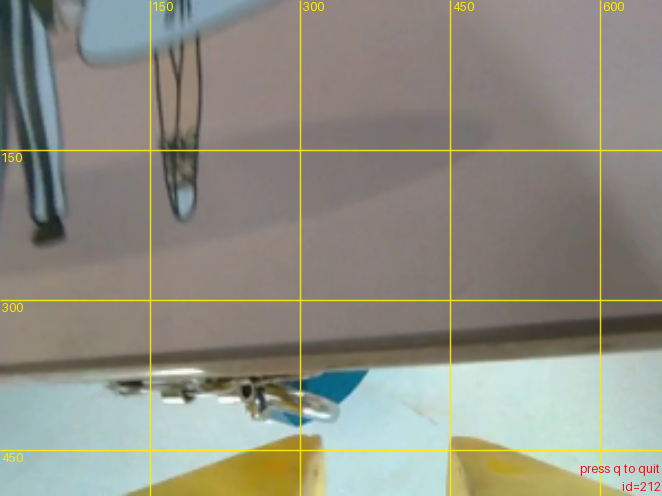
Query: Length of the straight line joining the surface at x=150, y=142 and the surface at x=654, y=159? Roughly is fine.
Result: About 2 in.
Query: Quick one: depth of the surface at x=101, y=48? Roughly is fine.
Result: Maybe 3 in.
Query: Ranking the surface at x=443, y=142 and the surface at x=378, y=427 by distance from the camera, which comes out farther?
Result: The surface at x=378, y=427, it's more distant.
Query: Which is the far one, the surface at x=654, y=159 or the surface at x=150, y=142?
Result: It would be the surface at x=150, y=142.
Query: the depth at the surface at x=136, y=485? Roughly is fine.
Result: The camera is 7 in from the surface at x=136, y=485.
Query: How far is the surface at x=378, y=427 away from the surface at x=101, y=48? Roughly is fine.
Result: My estimate is 4 in.
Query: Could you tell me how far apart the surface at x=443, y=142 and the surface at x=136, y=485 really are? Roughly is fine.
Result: Around 7 in, point to point.
